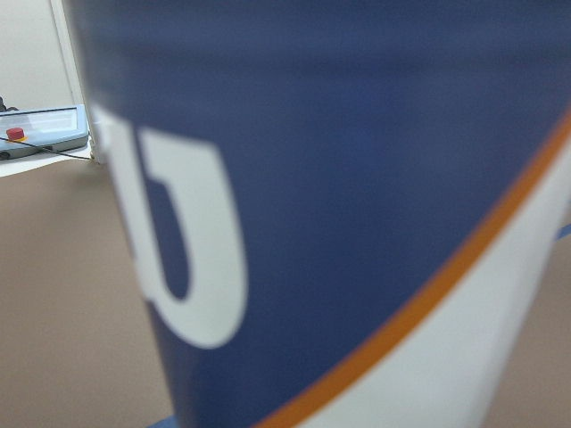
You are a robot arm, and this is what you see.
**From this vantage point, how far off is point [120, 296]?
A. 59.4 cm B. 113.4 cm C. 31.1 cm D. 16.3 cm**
C

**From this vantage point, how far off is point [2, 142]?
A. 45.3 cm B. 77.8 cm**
B

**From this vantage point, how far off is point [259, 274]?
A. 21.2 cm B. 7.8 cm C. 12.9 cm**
C

